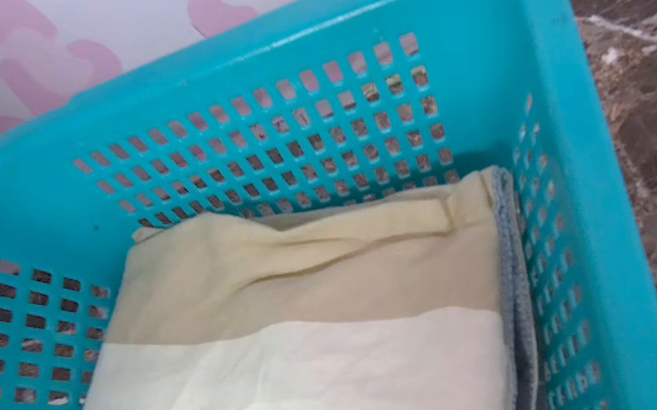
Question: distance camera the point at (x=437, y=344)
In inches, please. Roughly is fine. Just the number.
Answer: 7

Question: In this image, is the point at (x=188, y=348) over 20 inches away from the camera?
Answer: No.

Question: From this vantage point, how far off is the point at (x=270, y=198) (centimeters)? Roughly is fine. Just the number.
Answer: 25

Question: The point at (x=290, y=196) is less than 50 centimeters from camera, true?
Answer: Yes.

